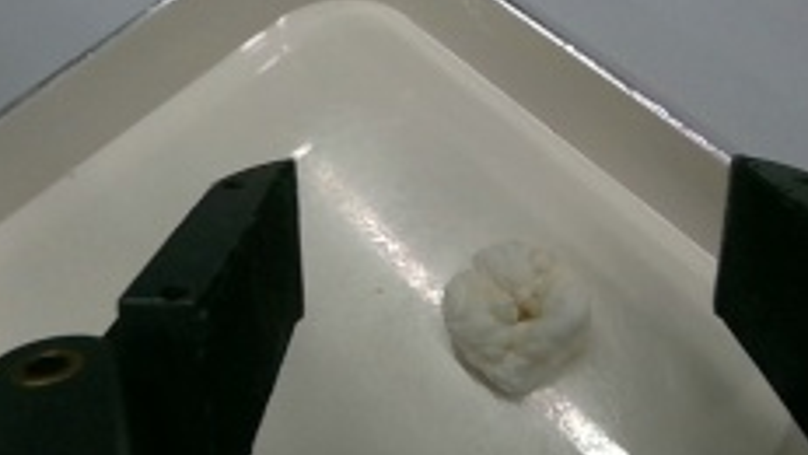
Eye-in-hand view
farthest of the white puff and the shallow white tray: the shallow white tray
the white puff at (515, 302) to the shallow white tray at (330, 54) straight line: 77 mm
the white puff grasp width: 21 mm
